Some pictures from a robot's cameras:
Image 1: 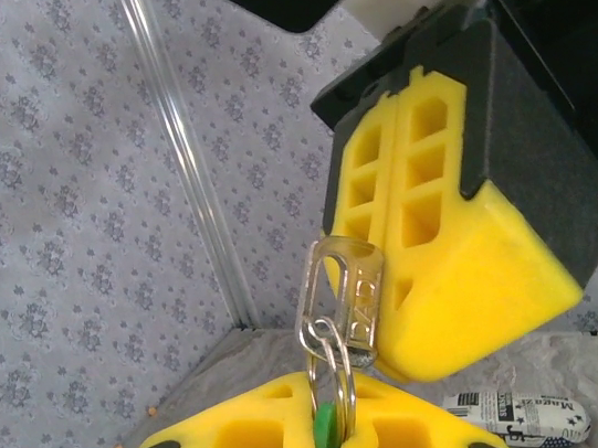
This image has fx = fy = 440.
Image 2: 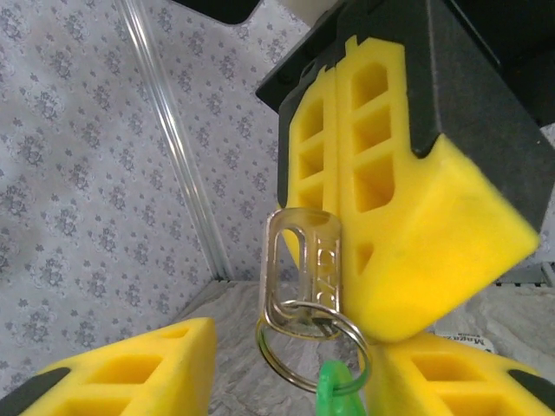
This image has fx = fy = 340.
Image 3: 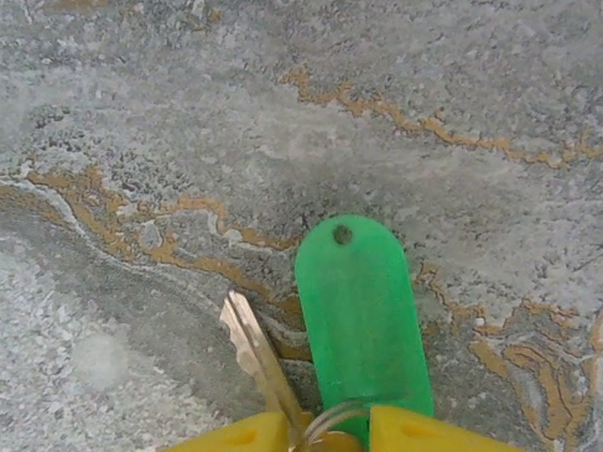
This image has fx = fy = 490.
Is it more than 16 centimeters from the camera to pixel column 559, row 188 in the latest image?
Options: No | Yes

No

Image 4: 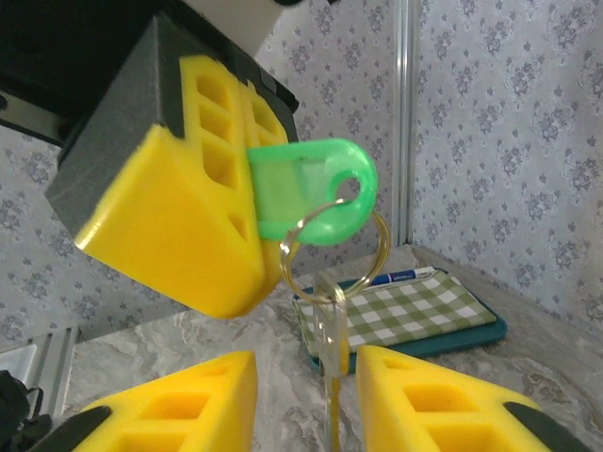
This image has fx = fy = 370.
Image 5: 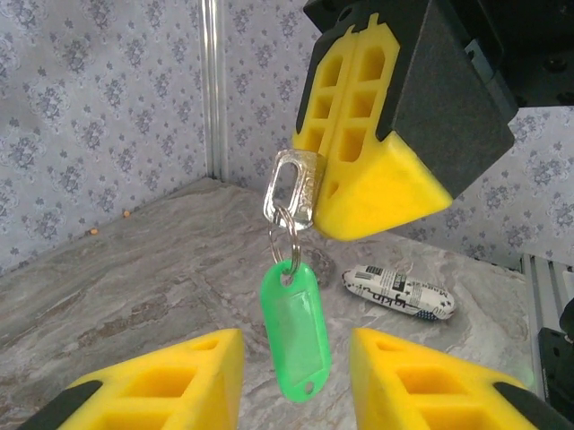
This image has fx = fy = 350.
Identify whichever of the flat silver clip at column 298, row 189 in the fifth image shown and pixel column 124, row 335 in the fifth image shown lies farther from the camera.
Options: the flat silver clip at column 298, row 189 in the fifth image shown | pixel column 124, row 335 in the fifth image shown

pixel column 124, row 335 in the fifth image shown

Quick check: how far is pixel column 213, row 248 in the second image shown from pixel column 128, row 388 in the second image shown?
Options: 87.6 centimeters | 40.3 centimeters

87.6 centimeters

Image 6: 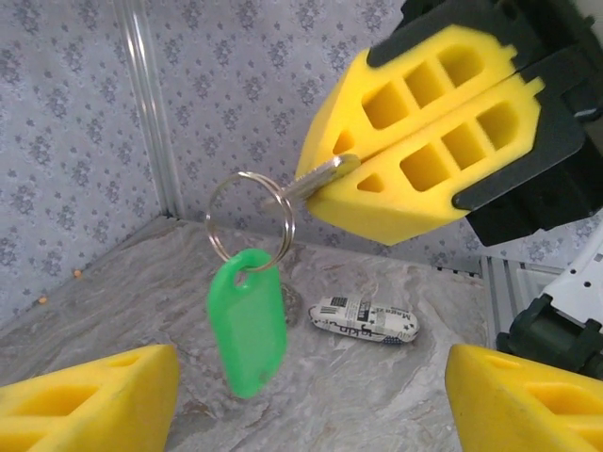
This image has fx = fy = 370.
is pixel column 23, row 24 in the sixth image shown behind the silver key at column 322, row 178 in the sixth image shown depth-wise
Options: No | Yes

Yes

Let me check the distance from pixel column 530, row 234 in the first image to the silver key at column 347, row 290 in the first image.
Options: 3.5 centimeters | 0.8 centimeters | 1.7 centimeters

3.5 centimeters

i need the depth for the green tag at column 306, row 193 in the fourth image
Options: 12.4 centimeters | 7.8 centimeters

7.8 centimeters

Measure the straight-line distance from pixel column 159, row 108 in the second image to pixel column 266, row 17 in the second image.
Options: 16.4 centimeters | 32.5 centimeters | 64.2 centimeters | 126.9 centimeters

32.5 centimeters

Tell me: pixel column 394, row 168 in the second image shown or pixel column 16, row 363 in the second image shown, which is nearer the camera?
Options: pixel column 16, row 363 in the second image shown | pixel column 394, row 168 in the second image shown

pixel column 394, row 168 in the second image shown

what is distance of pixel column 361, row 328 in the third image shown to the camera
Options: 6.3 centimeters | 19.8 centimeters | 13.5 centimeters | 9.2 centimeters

9.2 centimeters

